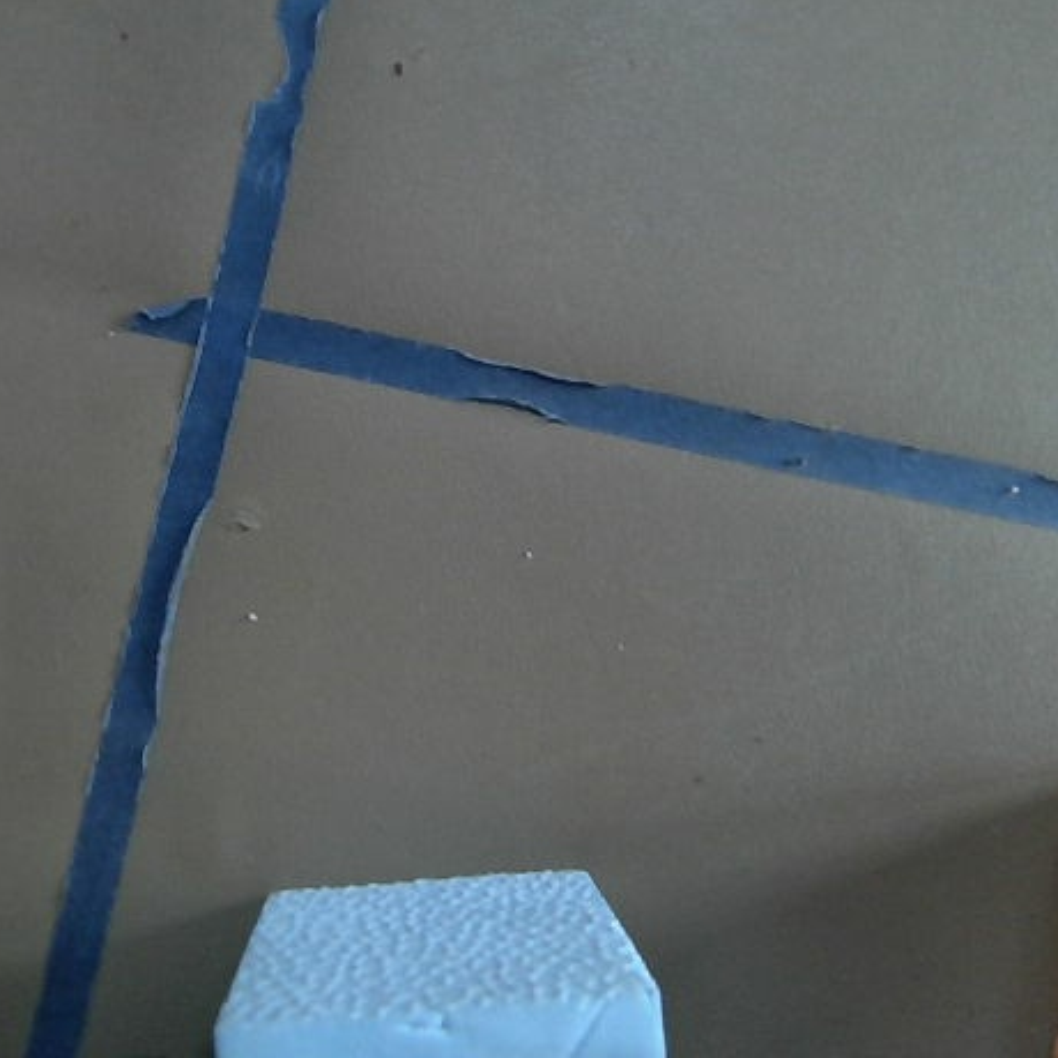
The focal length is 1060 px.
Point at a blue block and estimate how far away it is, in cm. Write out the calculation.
Location: (500, 964)
Endpoints: (242, 964), (645, 964)
Span in pixels = 645 - 242 = 403 px
Real span ≈ 6.0 cm
Distance from the camera = focal length * real span / span in pixels = 1060 * 6.0 / 403 = 15.8 cm
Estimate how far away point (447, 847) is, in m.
0.199
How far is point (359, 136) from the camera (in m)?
0.208
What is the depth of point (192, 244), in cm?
20.7
